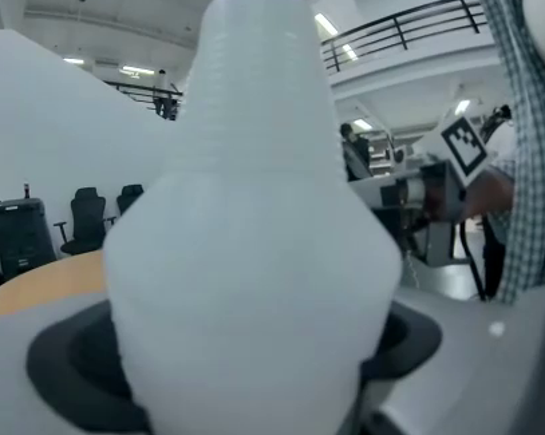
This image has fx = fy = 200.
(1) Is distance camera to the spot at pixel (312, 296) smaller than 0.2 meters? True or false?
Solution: True
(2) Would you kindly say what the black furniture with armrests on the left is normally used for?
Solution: Sitting on.
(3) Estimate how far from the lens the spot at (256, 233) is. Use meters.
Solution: 0.10 meters
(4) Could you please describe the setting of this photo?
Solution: It is a large indoor space with white walls, ceiling lights and a railed upper level.
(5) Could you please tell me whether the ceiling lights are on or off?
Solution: They are on.
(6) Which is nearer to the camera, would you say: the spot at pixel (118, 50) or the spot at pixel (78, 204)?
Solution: The spot at pixel (78, 204)
